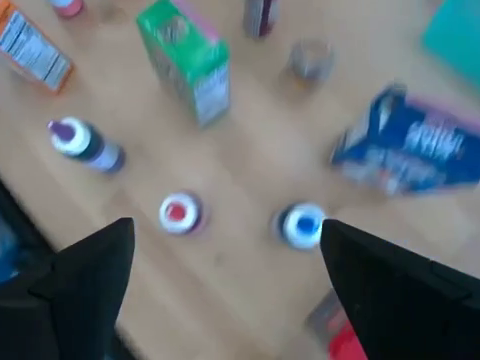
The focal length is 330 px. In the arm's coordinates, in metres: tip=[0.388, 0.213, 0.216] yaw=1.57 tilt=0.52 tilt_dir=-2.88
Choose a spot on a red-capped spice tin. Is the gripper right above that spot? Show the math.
Red-capped spice tin: pixel (183, 211)
Where the gripper would land: (243, 227)
Offset right in the picture ≈ -0.042 m
Offset up in the picture ≈ 0.013 m
Picture right, in the arm's axes = (cos(yaw), sin(yaw)) = (cos(1.57), sin(1.57)) = (0.001, 1.000)
Picture up, in the arm's axes = (-sin(yaw), cos(yaw)) = (-1.000, 0.001)
Move = offset right * picture right + offset up * picture up = -0.042 * (0.001, 1.000) + 0.013 * (-1.000, 0.001) = (-0.013, -0.042) m
Goal = tip + move = (0.388, 0.213) + (-0.013, -0.042) = (0.375, 0.171) m
Length of the move = sqrt((-0.013)^2 + (-0.042)^2) = 0.044 m
Lined up (within 0.02 m)? 0.044 >= 0.02, so no
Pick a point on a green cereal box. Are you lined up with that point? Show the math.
Green cereal box: pixel (187, 50)
Where the gripper would land: (243, 227)
Offset right in the picture ≈ -0.036 m
Offset up in the picture ≈ 0.128 m
Picture right, in the arm's axes = (cos(yaw), sin(yaw)) = (cos(1.57), sin(1.57)) = (0.001, 1.000)
Picture up, in the arm's axes = (-sin(yaw), cos(yaw)) = (-1.000, 0.001)
Move = offset right * picture right + offset up * picture up = -0.036 * (0.001, 1.000) + 0.128 * (-1.000, 0.001) = (-0.128, -0.036) m
Goal = tip + move = (0.388, 0.213) + (-0.128, -0.036) = (0.260, 0.177) m
Length of the move = sqrt((-0.128)^2 + (-0.036)^2) = 0.133 m
Lined up (within 0.02 m)? 0.133 >= 0.02, so no
